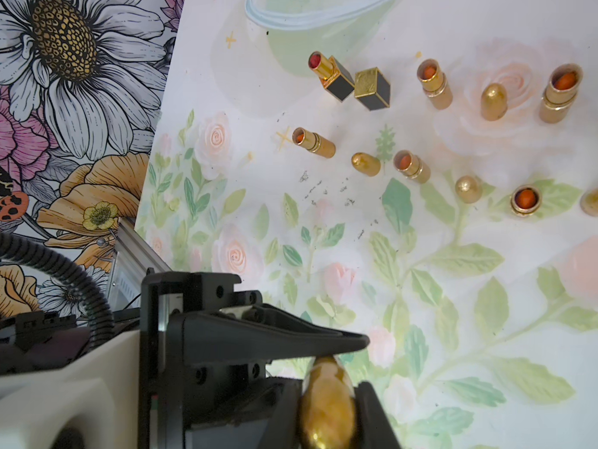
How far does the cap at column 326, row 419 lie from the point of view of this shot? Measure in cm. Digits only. 8.1
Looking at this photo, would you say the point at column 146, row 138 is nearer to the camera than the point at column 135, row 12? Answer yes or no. No.
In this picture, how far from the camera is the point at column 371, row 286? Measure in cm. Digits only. 30.6
